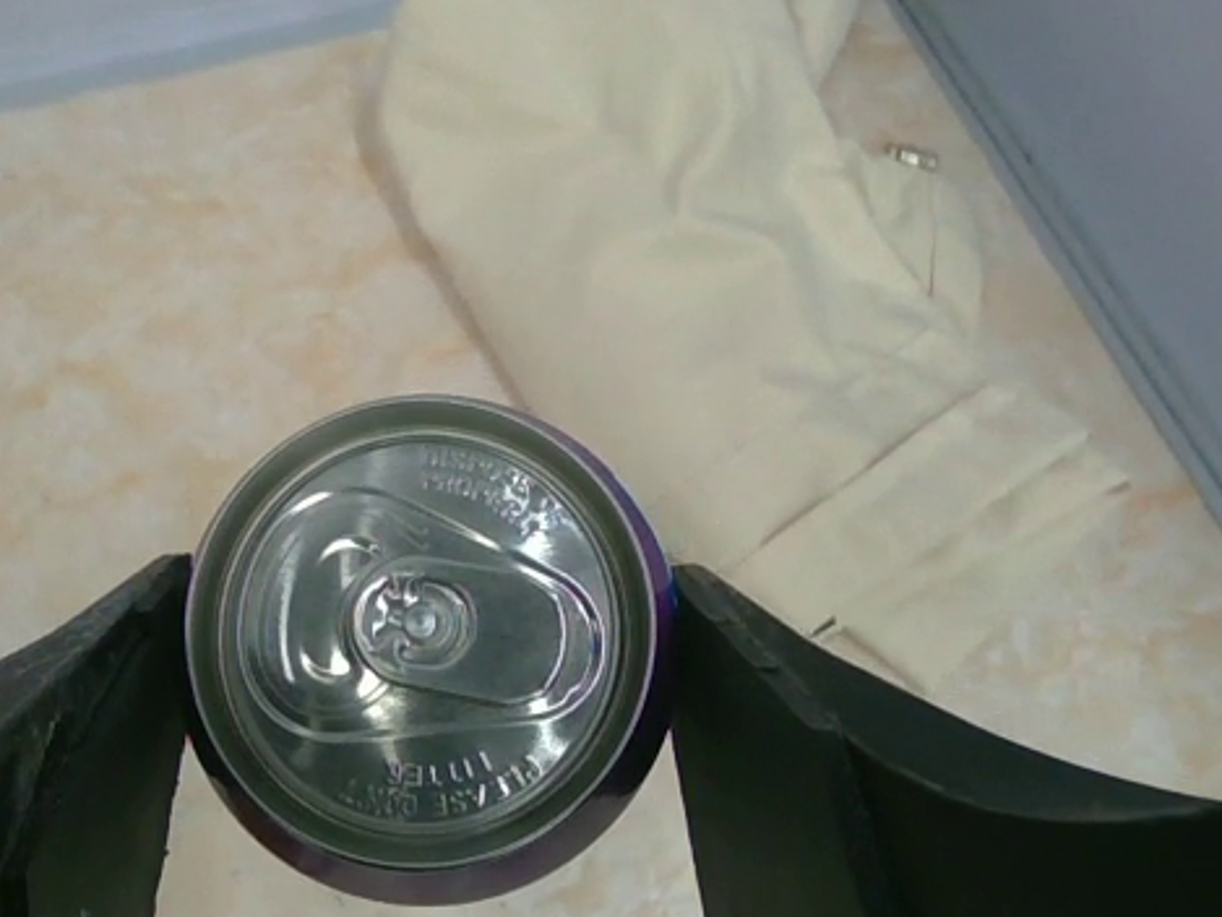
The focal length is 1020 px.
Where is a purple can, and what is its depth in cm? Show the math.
Location: (428, 623)
Edge pixels: (428, 397), (428, 902)
Span in the image = 902 - 397 = 505 px
Real span ≈ 5.9 cm
Distance = focal length * real span / span in the image = 1020 * 5.9 / 505 = 11.9 cm
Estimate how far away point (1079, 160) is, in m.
0.485
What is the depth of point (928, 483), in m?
0.363
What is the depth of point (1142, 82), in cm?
44.5
